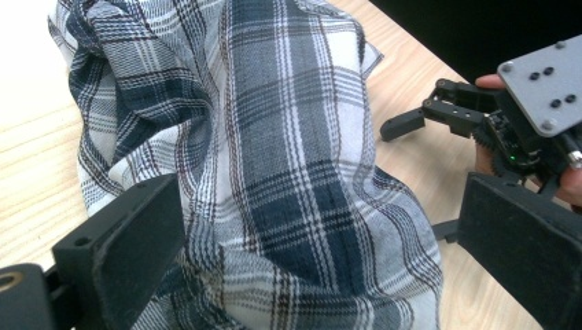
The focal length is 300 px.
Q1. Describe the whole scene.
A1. A crumpled plaid cloth in white, grey and dark blue lies on a light wooden surface. Dark gripper jaws reach in from the lower left and lower right. On the right, fingers are visible around another black mechanical gripper with a grey plate, and the upper right corner is black.

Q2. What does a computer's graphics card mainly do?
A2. It mainly produces the images that are shown on the screen.

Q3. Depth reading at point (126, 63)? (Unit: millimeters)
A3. approx. 140 millimeters

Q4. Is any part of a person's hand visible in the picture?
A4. Yes, at the right edge.

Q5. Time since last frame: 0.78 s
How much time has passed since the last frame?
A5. 0.78 seconds have passed since the last frame.

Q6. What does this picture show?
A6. It shows a rumpled plaid cloth on a pale wooden surface, with black gripper parts around it.

